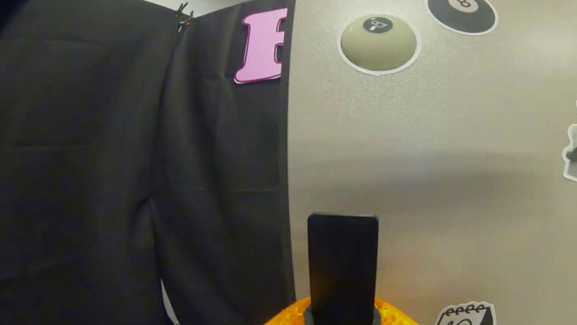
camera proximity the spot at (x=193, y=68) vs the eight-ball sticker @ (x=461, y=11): the eight-ball sticker @ (x=461, y=11)
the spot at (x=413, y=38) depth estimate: 12.2 centimeters
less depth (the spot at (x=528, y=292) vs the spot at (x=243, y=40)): the spot at (x=528, y=292)
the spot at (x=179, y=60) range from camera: 92.3 centimeters
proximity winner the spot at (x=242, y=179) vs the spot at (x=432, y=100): the spot at (x=432, y=100)
